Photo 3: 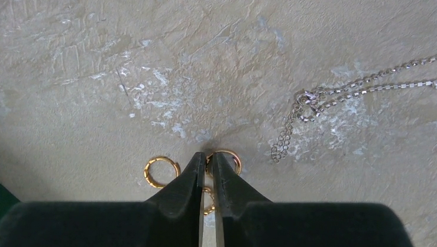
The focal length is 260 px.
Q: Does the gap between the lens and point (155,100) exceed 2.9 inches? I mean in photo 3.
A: yes
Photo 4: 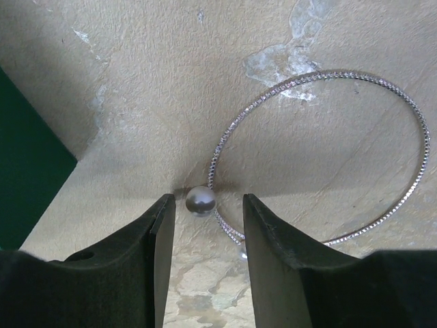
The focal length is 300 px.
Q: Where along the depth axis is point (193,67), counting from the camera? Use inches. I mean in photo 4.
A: 4.8 inches
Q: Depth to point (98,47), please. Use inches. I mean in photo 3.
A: 5.3 inches
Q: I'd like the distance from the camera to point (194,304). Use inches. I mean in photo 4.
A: 8.1 inches
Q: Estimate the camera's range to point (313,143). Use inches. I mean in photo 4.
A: 5.6 inches
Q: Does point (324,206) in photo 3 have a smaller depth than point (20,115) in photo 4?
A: yes
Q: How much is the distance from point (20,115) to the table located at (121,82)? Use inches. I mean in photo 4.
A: 1.7 inches
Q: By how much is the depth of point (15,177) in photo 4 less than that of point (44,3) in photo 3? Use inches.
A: 0.9 inches
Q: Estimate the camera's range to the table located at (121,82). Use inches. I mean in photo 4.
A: 4.8 inches
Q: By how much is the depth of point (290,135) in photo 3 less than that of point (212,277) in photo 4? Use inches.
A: 1.7 inches
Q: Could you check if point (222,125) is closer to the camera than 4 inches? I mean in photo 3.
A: no
